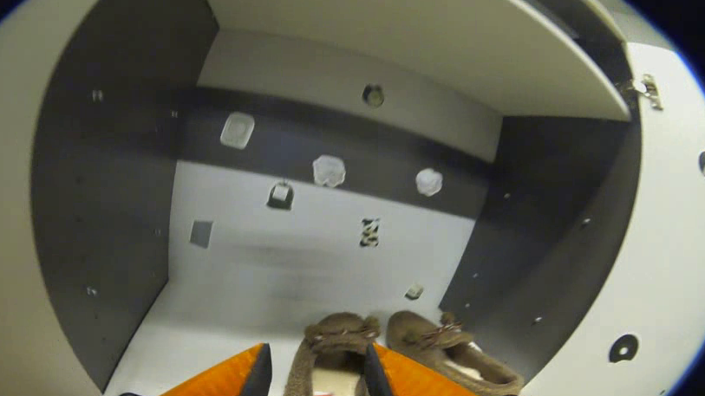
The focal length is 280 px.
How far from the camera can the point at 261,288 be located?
1.203ft

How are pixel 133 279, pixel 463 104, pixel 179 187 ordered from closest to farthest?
pixel 133 279 → pixel 179 187 → pixel 463 104

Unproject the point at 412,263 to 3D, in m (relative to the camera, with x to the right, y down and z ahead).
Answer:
(0.101, 0.122, 0.441)

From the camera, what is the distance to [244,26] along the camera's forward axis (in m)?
0.26

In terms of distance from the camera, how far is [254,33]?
0.27 metres

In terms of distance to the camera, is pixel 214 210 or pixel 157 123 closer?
pixel 157 123

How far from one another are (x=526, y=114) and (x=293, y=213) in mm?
408

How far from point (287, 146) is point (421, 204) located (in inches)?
8.64

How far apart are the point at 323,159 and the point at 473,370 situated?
0.34 m

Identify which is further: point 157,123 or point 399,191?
point 399,191

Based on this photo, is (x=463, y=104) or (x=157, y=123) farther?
(x=463, y=104)

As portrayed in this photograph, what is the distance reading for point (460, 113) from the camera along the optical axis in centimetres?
39.0

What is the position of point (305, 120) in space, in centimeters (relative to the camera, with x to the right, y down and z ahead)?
(-5.5, -10.9, 32.2)

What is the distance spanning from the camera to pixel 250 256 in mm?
348

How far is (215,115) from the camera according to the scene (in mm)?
286

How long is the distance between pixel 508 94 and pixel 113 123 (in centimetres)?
44.2

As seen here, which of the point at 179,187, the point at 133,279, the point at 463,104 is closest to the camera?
the point at 133,279

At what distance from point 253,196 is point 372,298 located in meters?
0.27

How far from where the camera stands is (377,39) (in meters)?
0.28

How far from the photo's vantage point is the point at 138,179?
7.69 inches

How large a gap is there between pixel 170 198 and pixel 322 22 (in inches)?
11.72

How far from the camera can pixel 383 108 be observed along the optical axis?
0.35 m

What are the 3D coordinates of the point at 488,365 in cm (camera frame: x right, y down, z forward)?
(16.0, 20.3, 22.9)
